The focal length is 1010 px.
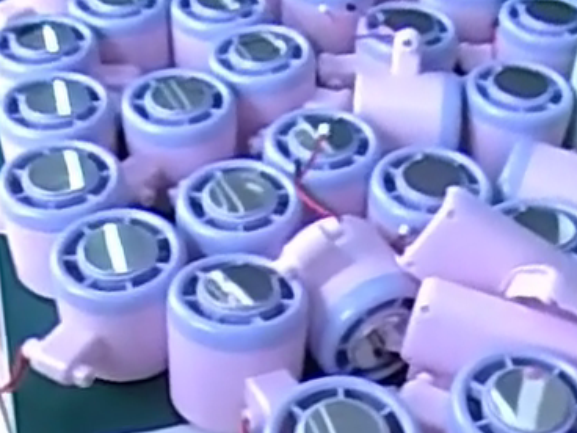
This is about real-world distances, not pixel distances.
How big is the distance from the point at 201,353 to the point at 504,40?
0.938 ft

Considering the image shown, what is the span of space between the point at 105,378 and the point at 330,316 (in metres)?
0.104

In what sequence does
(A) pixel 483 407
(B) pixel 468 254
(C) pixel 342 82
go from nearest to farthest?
(A) pixel 483 407 → (B) pixel 468 254 → (C) pixel 342 82

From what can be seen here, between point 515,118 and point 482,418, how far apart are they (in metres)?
0.192

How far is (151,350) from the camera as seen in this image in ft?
1.391

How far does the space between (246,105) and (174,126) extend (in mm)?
42

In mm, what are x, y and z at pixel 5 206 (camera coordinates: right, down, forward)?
(-126, -4, 455)

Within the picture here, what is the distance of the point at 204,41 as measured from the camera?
56.5 centimetres

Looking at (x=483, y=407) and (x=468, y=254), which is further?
(x=468, y=254)

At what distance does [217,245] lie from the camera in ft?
1.391

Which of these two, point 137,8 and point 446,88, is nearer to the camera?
point 446,88

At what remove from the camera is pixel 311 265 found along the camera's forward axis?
406 millimetres

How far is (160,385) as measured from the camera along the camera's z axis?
44.0 centimetres

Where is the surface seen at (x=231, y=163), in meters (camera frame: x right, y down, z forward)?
(-0.026, -0.024, 0.461)

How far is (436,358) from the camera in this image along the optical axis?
0.399 m

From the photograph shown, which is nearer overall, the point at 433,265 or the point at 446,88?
the point at 433,265

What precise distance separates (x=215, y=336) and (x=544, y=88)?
0.235 metres

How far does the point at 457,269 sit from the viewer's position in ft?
1.333

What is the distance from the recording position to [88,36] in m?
0.547

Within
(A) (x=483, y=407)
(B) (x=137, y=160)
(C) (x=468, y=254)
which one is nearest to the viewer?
(A) (x=483, y=407)

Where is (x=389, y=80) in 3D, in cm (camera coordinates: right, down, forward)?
(5.3, -7.1, 52.8)

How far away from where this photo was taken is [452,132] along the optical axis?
0.516 metres

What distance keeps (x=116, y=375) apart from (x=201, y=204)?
0.083 m
